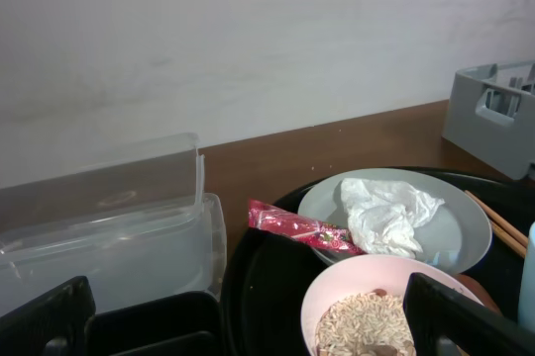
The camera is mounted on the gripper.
Query: remaining TCP advance to the shallow black tray at [275, 266] (mm)? Number only.
Result: 186
Query: Need to know: does aligning with the shallow black tray at [275, 266] require a leftward move of the jaws?
Result: No
Query: How far is the chopstick at [509, 228] laterally from where the fingertips are (mm)?
Result: right 256
Query: In this picture, how far from the camera is the chopstick at [509, 228] (mm)? Number only.
Result: 318
